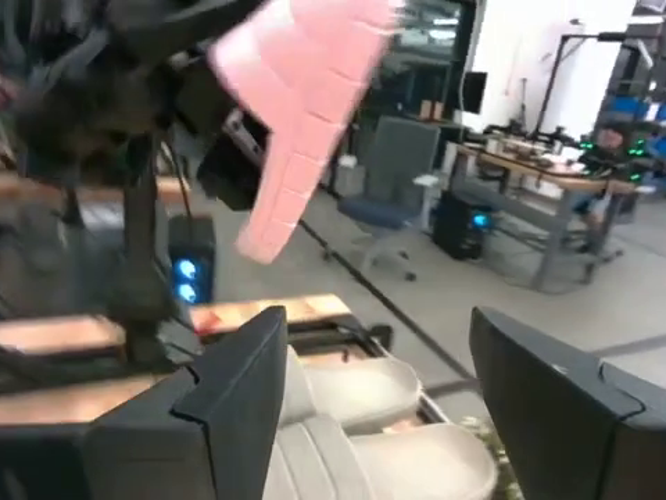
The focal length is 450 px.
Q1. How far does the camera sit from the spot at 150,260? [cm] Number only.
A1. 61.5

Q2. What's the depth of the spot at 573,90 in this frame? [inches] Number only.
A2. 163.3

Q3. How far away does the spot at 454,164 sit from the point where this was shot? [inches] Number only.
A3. 163.3

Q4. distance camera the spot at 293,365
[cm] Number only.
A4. 41.0

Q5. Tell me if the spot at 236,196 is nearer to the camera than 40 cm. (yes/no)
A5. yes

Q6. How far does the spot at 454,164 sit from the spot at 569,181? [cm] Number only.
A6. 112.8

